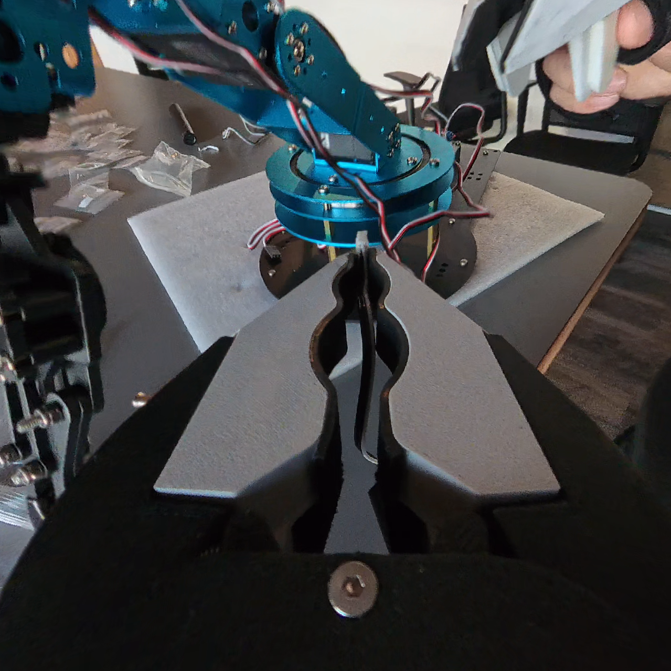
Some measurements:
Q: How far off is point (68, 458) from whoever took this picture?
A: The depth is 5.0 inches.
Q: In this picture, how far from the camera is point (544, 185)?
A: 14.3 inches or so.
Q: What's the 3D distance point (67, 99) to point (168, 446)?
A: Looks like 3.3 inches.
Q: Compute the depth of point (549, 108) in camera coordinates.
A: 74.5 inches.
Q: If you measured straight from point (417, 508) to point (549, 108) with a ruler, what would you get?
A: My estimate is 94.2 inches.
